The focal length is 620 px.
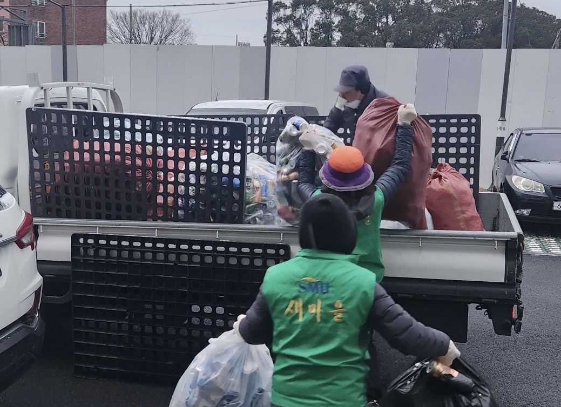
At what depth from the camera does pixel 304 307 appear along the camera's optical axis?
2.18 metres

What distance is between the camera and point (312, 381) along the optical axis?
217 cm

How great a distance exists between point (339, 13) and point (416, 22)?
13.4ft

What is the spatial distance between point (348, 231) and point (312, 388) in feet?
1.87

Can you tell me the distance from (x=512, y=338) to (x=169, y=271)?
3081 mm

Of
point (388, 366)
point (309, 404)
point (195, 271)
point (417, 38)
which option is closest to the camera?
point (309, 404)

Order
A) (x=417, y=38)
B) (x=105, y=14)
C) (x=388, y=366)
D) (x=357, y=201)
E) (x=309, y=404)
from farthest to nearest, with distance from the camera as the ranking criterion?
1. (x=105, y=14)
2. (x=417, y=38)
3. (x=388, y=366)
4. (x=357, y=201)
5. (x=309, y=404)

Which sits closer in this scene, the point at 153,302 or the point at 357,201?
the point at 357,201

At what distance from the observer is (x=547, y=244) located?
348 inches

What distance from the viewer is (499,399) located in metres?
4.08

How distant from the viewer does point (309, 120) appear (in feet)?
17.3

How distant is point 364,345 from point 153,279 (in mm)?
1959

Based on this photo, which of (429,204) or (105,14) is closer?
(429,204)

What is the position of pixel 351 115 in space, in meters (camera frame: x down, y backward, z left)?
(-0.66, -4.65, -0.54)

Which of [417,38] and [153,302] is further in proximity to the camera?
[417,38]

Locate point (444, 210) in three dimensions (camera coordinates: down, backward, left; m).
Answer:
(0.04, -4.01, -1.07)

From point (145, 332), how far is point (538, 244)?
672 cm

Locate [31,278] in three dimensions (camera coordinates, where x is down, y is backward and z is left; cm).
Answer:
(42, -345, 140)

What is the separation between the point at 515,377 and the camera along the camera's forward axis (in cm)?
443

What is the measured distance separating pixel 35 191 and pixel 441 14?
32879mm

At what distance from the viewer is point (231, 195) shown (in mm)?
3954

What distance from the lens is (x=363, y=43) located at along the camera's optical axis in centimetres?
3220

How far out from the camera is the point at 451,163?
480 cm
